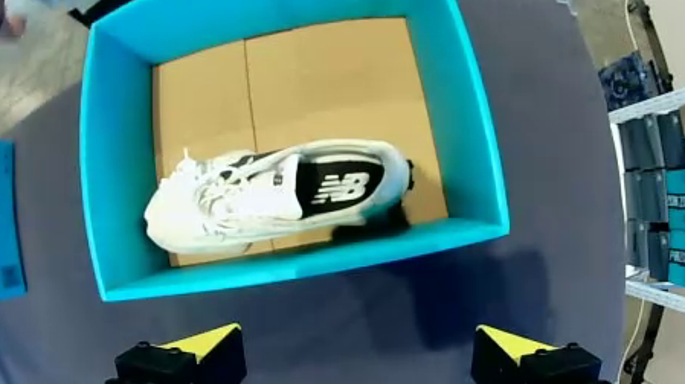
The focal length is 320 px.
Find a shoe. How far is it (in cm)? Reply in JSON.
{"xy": [228, 201], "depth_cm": 27.1}
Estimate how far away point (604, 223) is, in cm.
38.8
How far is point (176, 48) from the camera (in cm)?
32.4
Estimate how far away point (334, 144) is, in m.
0.277
